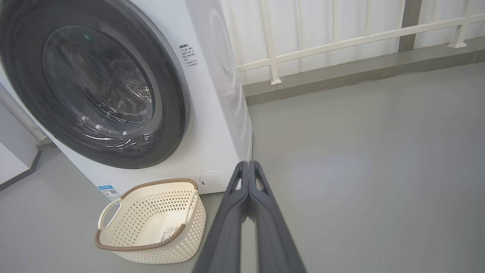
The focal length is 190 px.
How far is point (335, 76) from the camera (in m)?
1.09
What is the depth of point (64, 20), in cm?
36.2
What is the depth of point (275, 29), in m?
1.04
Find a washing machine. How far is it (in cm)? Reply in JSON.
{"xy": [132, 46], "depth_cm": 37.2}
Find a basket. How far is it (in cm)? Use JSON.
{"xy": [152, 232], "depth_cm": 59.9}
